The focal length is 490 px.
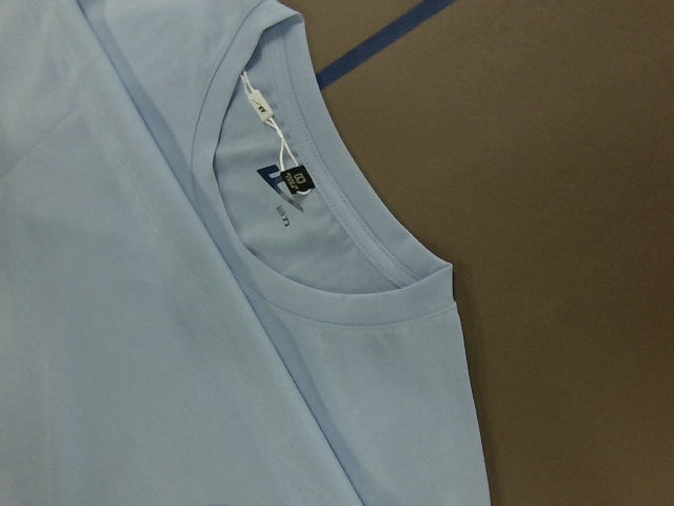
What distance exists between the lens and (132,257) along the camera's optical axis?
30.9cm

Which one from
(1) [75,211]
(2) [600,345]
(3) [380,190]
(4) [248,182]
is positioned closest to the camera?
(2) [600,345]

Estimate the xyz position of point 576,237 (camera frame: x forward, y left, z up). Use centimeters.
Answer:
(22.6, -11.1, 0.6)

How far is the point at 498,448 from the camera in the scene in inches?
9.27

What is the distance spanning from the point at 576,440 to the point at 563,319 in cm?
5.5

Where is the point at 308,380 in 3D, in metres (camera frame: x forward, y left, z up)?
(0.267, 0.017, -0.070)

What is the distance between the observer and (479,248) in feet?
0.788

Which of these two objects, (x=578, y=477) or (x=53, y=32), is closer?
(x=578, y=477)

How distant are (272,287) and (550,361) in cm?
14.8

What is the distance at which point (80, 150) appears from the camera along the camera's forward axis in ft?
1.066

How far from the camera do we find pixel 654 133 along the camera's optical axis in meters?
0.216

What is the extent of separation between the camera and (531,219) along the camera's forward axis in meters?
0.232

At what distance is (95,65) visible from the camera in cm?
32.1

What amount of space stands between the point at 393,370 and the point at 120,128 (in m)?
0.228

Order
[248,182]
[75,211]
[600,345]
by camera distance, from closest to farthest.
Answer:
[600,345]
[248,182]
[75,211]

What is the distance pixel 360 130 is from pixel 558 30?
10.5cm

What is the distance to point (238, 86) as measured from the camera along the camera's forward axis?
28.3 cm

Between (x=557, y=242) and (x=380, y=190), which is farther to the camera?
(x=380, y=190)

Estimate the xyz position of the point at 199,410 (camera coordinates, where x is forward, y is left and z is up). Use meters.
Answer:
(0.290, 0.083, -0.095)

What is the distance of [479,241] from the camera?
24.0 centimetres

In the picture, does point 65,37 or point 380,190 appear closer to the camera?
point 380,190

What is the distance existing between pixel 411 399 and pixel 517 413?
0.051m

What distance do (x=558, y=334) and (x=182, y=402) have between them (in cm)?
21.4
